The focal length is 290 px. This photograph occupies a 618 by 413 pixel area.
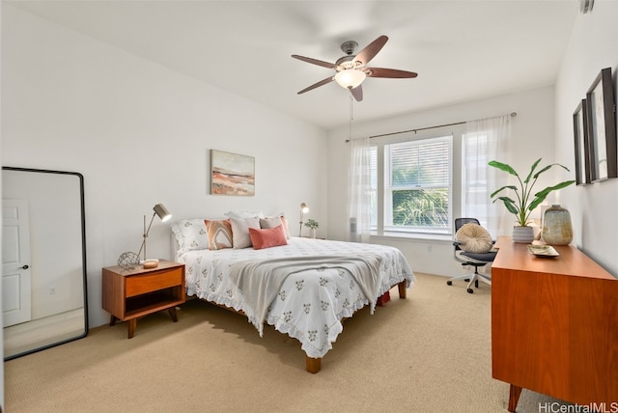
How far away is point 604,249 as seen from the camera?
1.62 metres

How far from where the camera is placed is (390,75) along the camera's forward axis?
8.87 ft

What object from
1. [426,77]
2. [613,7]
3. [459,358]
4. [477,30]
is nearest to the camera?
[613,7]

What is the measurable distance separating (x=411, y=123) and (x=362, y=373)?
407cm

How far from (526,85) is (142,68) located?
4.65 m

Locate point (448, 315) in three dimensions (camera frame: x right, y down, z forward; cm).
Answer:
(145, 113, 306)

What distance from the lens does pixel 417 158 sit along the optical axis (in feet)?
16.1

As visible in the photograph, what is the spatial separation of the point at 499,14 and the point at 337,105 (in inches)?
95.1

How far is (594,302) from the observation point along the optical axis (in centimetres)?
133

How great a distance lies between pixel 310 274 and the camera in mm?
2219

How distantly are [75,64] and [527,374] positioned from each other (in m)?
4.02

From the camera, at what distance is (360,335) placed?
8.56ft

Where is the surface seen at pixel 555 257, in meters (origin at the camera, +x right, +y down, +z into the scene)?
(1.49, 0.31, 1.77)

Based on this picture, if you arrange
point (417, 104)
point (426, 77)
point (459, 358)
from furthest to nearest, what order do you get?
1. point (417, 104)
2. point (426, 77)
3. point (459, 358)

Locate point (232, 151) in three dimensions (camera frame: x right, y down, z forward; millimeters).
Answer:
(-1057, -764, 4047)

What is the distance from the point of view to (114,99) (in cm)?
289

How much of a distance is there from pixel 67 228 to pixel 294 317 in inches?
83.8

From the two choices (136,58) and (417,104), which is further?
(417,104)

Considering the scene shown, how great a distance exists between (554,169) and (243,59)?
402 cm

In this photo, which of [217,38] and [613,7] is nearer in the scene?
[613,7]

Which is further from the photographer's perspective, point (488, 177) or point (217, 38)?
point (488, 177)

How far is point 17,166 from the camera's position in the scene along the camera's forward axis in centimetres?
234

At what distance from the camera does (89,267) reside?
273cm
